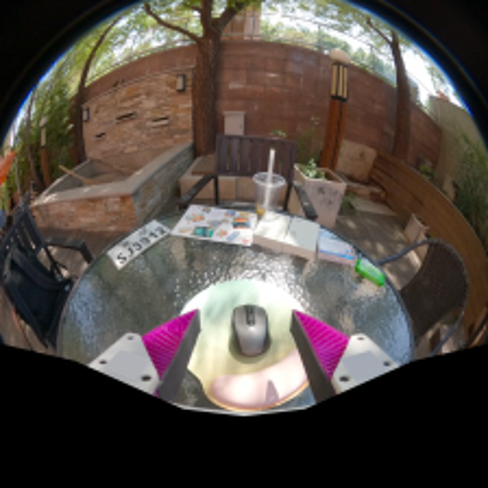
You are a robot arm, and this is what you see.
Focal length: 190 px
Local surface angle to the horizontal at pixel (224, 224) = 1 deg
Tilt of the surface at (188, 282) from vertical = 90 deg
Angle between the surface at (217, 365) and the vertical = 89 deg
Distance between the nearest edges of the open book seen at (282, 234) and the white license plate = 8.8 in
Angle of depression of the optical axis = 41 deg
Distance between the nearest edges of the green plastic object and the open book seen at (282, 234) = 4.2 in
